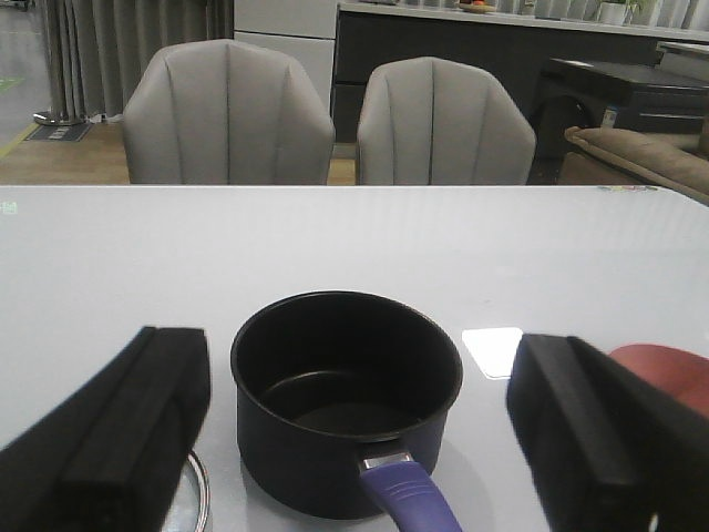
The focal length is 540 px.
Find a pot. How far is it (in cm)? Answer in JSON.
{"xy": [348, 377], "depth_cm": 50.0}
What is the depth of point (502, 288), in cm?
68.2
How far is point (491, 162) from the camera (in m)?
1.41
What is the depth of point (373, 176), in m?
1.32
